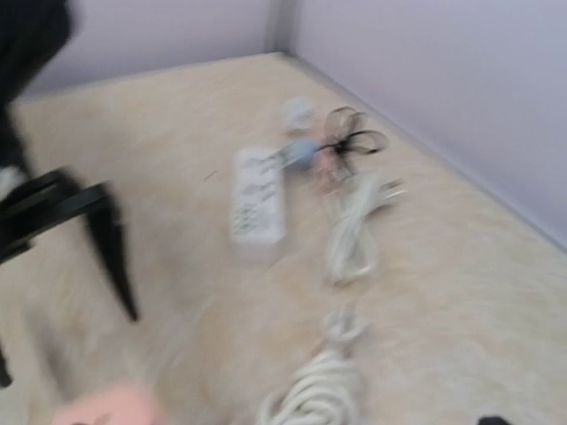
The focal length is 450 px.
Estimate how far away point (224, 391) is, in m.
0.34
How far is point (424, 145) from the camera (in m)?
0.69
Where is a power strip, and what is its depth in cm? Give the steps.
Location: (259, 220)
Edges: (233, 204), (283, 204)
Size in pixels = 283 - 233 = 50 px
Real size ≈ 5.2 cm
Depth = focal length * real size / size in pixels = 450 * 5.2 / 50 = 46.8 cm
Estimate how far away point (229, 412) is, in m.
0.33
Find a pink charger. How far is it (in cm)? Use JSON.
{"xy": [127, 405], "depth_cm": 32.0}
